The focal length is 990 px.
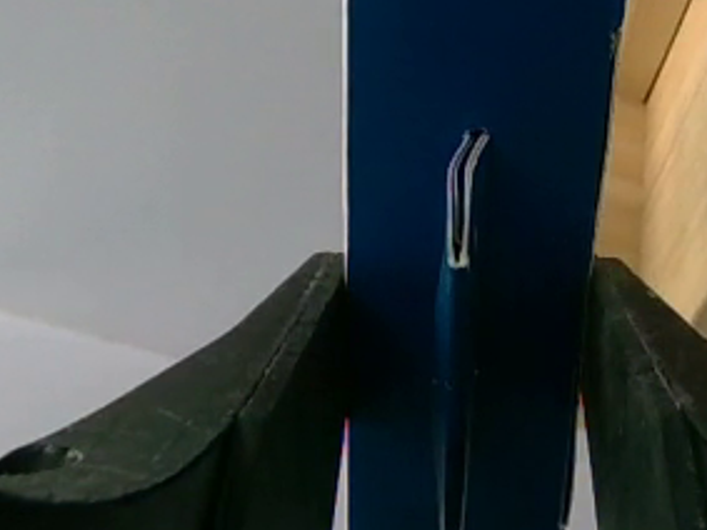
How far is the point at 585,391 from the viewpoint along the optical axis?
0.131m

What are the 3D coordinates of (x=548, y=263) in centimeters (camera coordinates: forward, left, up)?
(12.9, -2.6, 0.0)

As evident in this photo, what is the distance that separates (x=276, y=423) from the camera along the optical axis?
95mm

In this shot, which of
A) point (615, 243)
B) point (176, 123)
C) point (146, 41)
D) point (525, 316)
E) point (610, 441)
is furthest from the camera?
point (176, 123)

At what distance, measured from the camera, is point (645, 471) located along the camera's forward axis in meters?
0.088

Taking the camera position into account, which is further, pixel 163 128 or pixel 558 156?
pixel 163 128

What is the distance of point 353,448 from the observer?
145 millimetres

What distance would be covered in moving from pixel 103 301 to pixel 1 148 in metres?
0.170

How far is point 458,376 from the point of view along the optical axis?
132mm

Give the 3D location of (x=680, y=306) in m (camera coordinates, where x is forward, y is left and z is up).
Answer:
(0.321, -0.109, -0.014)

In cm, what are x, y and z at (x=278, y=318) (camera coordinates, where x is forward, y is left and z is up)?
(11.8, 0.8, -0.6)

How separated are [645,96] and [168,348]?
0.572 m

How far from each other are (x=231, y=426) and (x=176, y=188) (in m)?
0.703

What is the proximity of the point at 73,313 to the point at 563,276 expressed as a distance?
83.5 centimetres

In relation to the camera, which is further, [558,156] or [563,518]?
[563,518]

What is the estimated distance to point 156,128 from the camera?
2.413 feet

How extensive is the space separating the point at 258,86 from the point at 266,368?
600 mm

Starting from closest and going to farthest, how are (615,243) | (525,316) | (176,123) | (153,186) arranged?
1. (525,316)
2. (615,243)
3. (176,123)
4. (153,186)

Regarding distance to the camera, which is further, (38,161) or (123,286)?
(123,286)

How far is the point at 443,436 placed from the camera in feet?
0.454

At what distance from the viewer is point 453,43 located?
0.116 meters

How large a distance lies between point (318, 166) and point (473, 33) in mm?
611

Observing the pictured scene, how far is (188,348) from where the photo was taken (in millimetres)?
913
